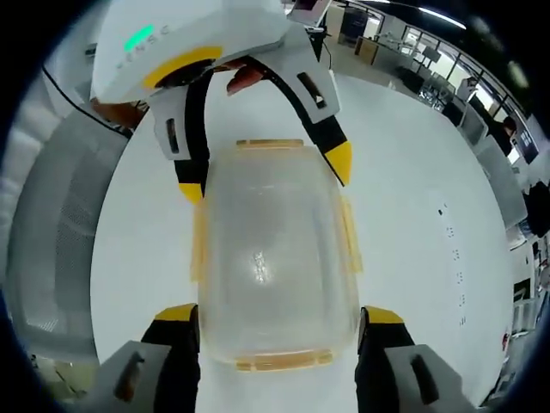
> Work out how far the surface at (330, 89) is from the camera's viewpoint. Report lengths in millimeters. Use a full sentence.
Looking through the camera, the surface at (330, 89) is about 83 millimeters away.
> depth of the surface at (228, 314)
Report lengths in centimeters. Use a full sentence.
The distance between the lens and the surface at (228, 314) is 14.9 centimeters.
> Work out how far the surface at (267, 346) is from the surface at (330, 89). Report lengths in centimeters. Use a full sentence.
In the real scene, the surface at (267, 346) and the surface at (330, 89) are separated by 20.7 centimeters, point to point.
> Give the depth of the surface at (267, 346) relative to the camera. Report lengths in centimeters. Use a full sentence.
The camera sees the surface at (267, 346) at a depth of 14.0 centimeters.
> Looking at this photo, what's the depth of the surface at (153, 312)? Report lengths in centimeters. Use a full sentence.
Measured from the camera, the surface at (153, 312) is 15.4 centimeters away.
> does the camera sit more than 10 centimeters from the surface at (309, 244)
Yes.
